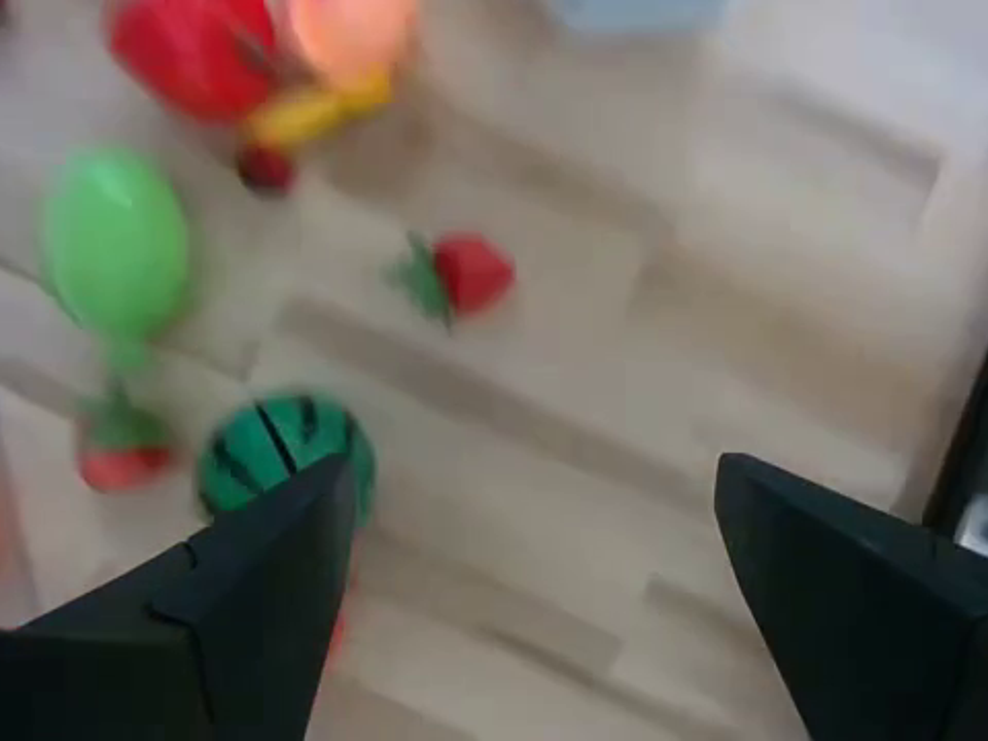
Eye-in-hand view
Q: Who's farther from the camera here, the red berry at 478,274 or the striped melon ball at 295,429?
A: red berry
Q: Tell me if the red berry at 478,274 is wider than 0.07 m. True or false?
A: false
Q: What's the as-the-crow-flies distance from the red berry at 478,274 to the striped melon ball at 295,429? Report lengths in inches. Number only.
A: 3.5
